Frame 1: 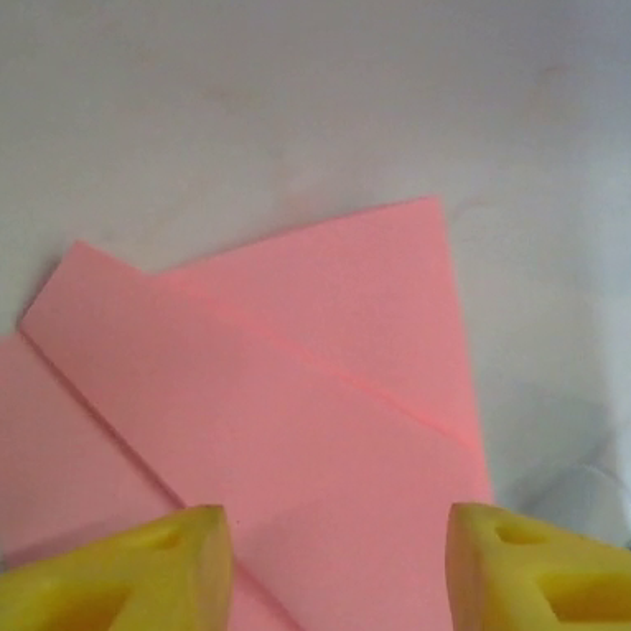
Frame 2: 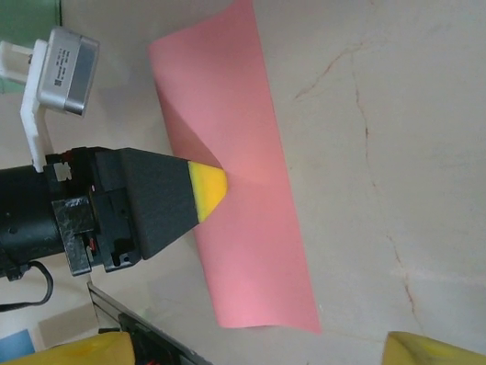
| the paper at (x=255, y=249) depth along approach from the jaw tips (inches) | 5.5 |
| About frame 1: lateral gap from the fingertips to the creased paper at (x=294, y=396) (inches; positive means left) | 0.4 |
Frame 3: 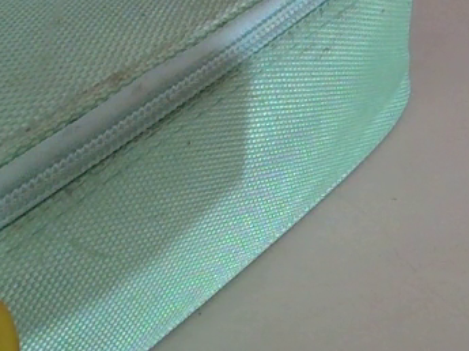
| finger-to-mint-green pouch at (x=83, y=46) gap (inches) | 2.8 |
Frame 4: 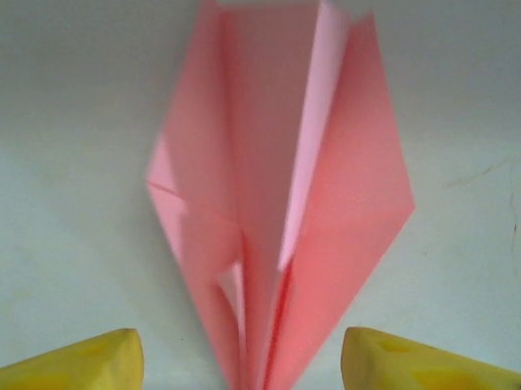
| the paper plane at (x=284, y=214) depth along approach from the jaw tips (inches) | 2.9 |
